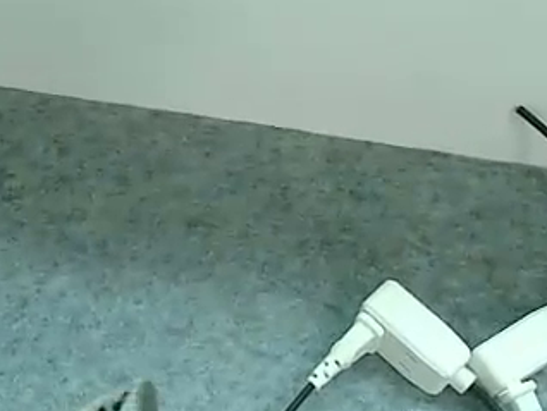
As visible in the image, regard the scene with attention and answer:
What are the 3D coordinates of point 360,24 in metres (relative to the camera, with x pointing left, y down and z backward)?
(-0.040, -0.083, -0.371)

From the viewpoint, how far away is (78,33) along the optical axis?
397 mm

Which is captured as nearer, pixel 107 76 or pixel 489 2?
pixel 489 2

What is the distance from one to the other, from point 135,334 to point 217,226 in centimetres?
7.2

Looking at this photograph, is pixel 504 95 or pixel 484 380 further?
pixel 504 95

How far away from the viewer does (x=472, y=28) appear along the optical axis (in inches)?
14.38

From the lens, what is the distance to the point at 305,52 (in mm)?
387

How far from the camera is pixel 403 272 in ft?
1.277

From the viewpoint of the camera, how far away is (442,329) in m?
0.342

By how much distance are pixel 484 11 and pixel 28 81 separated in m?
0.240

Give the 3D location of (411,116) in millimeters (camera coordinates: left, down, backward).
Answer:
(-71, -46, -412)

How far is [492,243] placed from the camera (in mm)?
402

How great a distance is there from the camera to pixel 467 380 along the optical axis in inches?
13.38

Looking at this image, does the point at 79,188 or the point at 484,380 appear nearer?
the point at 484,380

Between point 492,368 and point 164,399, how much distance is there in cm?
14.4

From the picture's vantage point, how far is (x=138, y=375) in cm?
35.0

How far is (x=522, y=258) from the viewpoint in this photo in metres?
0.398

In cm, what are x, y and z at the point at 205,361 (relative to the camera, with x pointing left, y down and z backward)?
(3.1, 7.3, -35.6)

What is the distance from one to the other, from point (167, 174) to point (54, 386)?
0.127 m

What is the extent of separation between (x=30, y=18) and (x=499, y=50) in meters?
0.229

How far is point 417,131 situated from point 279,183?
77 millimetres
